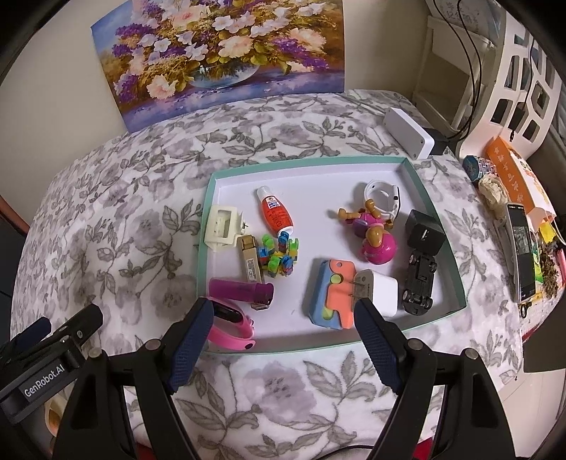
(1) Depth to point [199, 372], please. Answer in centimeters.
Solution: 19.5
(2) Along the viewing direction, how far away is the cream hair clip seen at [222, 230]? Answer in centimeters.
Solution: 24.1
(3) what depth is the pink doll toy seen at [375, 241] at
Answer in centimeters.
Solution: 20.5
